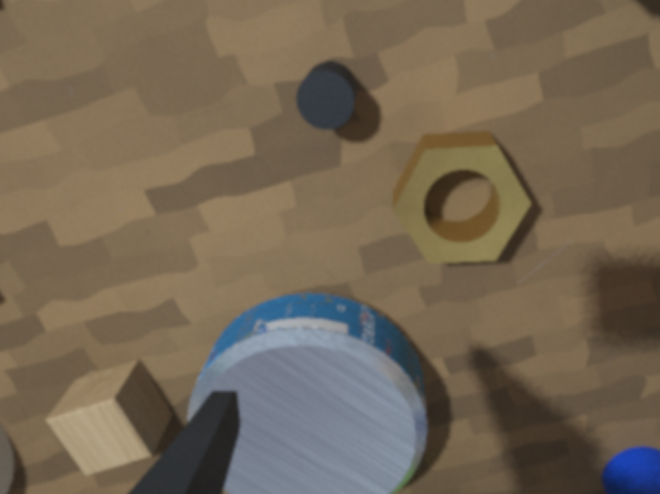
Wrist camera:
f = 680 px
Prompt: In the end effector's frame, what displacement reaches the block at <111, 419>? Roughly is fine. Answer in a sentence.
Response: Seen from the gripper's frame, the fingertips reach the block at <111, 419> by moving 13 cm left, 8 cm down and 11 cm forward.

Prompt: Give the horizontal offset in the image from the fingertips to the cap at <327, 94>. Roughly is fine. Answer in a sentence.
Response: The TCP must translate sideways to align with the cap at <327, 94>, by 4 cm left.

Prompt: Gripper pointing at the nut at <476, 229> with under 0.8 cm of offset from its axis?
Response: No

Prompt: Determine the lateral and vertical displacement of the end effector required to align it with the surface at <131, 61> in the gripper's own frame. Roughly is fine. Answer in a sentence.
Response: In its own frame, the gripper should go toward the surface at <131, 61> by 11 cm left and 3 cm up.

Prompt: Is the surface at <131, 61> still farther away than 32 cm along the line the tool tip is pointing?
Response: No

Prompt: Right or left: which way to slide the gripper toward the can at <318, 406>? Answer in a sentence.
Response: To reach the can at <318, 406>, the hand has to go left.

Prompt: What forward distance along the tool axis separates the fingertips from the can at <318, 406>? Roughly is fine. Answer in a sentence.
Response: Along the gripper's pointing direction, the can at <318, 406> lies ahead of the fingertips by 11 cm.

